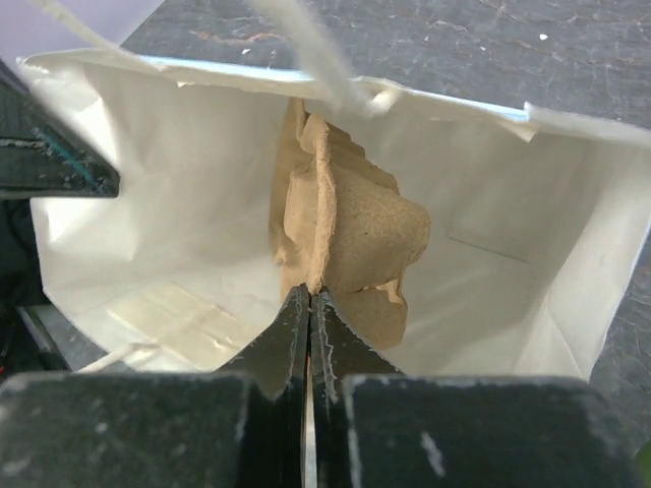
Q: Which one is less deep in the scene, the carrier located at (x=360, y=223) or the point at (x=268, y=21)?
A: the carrier located at (x=360, y=223)
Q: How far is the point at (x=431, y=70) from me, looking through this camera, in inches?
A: 17.6 inches
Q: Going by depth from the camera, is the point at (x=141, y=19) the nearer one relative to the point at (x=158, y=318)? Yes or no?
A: no
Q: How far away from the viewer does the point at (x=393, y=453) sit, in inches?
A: 1.2 inches
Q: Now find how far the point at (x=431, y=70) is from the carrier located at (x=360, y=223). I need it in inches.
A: 14.1 inches
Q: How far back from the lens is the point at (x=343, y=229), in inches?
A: 5.6 inches
